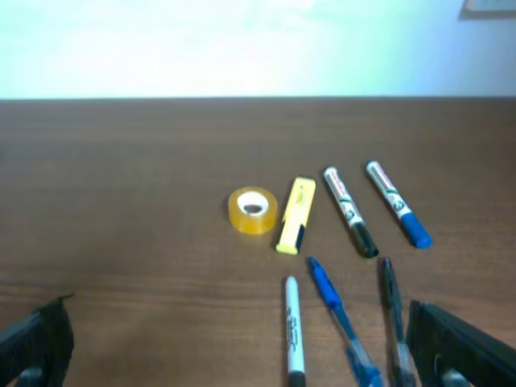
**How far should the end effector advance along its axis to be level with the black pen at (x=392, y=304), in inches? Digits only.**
6.2

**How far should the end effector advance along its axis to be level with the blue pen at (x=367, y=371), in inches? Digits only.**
4.2

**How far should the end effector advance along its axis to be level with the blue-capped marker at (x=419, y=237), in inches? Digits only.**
9.0

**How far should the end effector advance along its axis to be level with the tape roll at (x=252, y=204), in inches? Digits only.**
10.8

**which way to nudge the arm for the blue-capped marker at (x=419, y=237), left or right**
right

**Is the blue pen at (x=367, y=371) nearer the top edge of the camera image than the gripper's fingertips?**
no

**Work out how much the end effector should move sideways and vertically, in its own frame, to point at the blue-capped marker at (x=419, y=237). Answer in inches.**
right: 7.0; down: 4.5

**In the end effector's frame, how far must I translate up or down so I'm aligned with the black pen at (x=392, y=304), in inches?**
down: 5.5

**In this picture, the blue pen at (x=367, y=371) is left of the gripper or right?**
right

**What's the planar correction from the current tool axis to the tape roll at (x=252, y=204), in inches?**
right: 0.3; down: 4.0

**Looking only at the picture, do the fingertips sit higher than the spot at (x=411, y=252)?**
no

